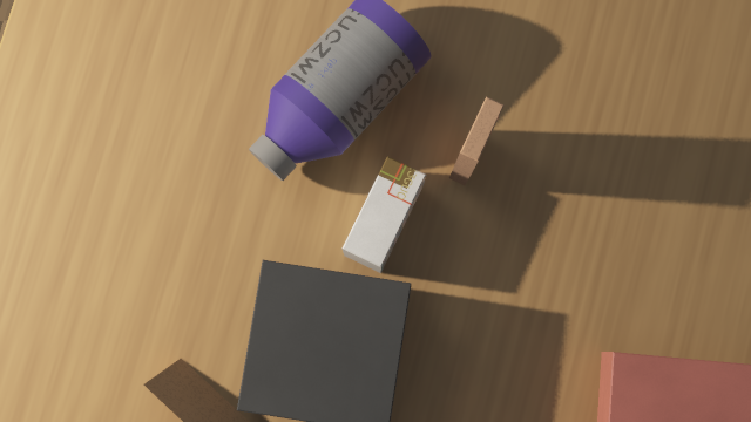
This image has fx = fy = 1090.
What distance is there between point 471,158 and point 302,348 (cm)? 15
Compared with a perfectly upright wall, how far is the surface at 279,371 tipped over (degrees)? 90
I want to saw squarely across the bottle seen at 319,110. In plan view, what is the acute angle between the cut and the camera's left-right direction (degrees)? 42
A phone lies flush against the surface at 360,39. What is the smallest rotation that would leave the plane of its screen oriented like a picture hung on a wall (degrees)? 81
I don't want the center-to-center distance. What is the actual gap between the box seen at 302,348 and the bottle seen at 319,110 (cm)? 5
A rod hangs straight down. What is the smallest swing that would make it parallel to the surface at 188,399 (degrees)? 24
